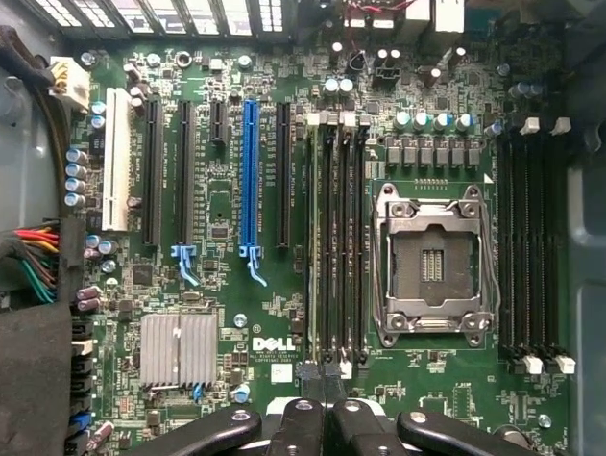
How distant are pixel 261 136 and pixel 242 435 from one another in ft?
0.640

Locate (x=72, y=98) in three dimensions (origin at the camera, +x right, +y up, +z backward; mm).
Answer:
(-138, 78, -225)

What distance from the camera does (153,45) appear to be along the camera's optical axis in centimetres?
24.7

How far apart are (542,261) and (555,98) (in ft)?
0.361

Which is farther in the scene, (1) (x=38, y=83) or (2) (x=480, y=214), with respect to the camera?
(2) (x=480, y=214)

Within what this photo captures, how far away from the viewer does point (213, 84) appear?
247 millimetres

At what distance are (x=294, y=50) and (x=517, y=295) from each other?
0.708ft

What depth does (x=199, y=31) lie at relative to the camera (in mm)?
238

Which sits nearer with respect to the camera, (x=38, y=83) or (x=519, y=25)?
(x=38, y=83)

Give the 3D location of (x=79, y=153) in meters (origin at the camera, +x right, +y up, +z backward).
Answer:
(-0.139, 0.046, -0.233)

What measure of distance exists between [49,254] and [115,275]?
0.128 ft

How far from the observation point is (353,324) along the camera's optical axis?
0.239m

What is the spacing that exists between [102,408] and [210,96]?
0.688ft

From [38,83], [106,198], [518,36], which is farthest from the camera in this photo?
[518,36]

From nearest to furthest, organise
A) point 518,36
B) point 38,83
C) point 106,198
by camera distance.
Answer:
point 38,83 → point 106,198 → point 518,36

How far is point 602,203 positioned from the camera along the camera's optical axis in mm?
228

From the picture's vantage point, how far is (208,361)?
0.757 feet

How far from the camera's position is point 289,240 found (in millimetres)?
243

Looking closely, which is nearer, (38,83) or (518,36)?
(38,83)

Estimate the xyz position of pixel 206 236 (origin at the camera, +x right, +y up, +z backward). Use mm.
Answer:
(-61, -5, -242)

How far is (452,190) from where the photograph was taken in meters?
0.248

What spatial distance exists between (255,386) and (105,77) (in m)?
0.221

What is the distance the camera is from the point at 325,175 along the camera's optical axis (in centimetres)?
24.4
